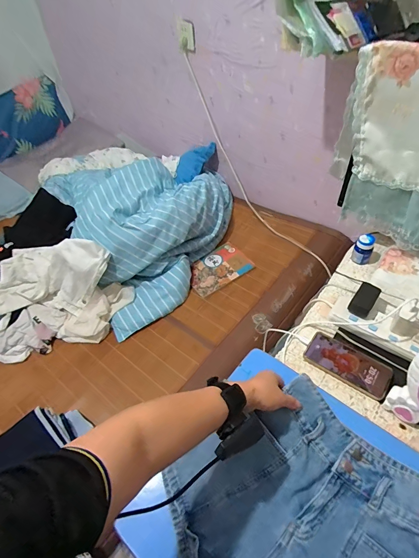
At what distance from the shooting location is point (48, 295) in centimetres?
115.3

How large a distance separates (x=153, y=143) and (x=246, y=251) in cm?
79.5

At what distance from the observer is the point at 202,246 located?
1266 millimetres

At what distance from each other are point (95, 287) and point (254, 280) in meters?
0.575

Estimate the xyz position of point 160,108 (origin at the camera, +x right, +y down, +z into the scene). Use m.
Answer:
(-0.226, -0.787, 1.475)

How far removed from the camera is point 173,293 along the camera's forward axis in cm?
118.3

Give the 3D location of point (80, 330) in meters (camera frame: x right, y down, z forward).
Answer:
(-0.447, 0.181, 1.110)

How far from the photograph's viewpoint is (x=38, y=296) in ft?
3.778

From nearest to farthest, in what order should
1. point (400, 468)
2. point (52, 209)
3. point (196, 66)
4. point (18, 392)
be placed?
point (400, 468)
point (18, 392)
point (196, 66)
point (52, 209)

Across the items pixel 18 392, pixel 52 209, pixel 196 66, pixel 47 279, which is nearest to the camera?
pixel 18 392

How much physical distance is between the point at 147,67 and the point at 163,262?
85.3 centimetres

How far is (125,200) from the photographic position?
1.173 m

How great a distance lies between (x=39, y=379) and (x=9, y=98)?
5.091 feet

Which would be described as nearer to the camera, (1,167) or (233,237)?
(233,237)

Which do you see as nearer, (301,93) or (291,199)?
(301,93)

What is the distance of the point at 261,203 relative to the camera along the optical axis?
146.8 centimetres

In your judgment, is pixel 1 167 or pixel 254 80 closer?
pixel 254 80

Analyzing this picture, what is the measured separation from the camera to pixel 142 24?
125.1cm

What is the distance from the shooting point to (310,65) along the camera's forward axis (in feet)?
3.280

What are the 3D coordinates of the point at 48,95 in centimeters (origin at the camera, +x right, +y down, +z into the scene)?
(-89.8, -102.0, 177.8)

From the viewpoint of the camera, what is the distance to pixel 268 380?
1.689ft

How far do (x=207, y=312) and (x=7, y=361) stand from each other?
0.680m

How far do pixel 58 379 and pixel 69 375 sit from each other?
3.5 cm
